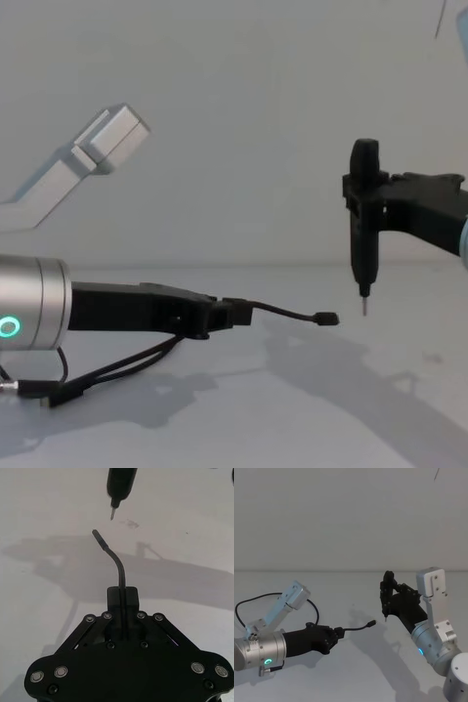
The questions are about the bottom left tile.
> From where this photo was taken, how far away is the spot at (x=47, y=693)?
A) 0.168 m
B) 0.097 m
B
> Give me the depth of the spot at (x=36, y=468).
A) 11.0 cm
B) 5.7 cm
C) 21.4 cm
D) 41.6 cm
D
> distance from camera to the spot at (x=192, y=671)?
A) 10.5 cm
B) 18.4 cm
A
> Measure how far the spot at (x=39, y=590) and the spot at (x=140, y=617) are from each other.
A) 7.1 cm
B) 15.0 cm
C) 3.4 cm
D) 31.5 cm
B
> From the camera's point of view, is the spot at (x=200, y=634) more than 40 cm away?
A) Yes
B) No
B
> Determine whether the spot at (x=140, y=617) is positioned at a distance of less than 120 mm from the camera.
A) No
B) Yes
A
